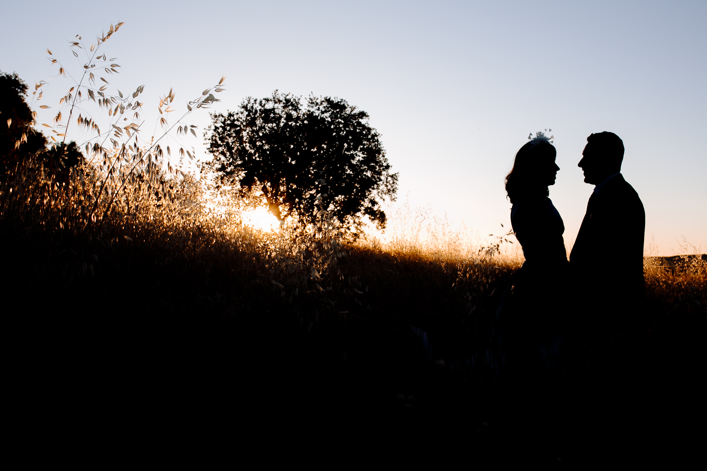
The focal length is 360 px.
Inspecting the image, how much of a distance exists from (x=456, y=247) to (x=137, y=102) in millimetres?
7617

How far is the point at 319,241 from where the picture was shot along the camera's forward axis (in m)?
3.60

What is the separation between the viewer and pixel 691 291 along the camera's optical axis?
4719 millimetres

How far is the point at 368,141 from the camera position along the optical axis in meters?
16.9

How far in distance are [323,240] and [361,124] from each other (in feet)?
48.2

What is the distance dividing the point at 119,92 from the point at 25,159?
1427 mm

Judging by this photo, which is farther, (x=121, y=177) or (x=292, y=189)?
(x=292, y=189)

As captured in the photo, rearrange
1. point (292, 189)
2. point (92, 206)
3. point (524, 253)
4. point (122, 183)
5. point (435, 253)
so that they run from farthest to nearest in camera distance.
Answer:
point (292, 189), point (435, 253), point (122, 183), point (92, 206), point (524, 253)

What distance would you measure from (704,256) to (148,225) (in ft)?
40.7

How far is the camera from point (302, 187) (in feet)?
53.9

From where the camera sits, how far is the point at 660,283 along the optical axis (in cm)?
600

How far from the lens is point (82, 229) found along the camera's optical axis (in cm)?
277

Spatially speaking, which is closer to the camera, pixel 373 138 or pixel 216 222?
pixel 216 222

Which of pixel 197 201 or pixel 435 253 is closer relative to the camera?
pixel 197 201

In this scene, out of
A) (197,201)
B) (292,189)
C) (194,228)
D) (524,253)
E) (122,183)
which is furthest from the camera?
(292,189)

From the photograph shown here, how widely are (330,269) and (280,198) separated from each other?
13724 millimetres

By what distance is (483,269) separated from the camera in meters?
5.56

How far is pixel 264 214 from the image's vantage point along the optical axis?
662cm

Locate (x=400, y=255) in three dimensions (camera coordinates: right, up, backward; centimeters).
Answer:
(120, -52, -927)

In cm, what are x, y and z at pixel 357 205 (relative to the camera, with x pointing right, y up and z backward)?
(19, 136, -1631)

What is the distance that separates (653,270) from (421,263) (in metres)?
4.97

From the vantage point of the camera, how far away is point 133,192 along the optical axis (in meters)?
4.15

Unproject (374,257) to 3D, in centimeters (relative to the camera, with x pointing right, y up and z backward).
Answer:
(52, -54, -888)
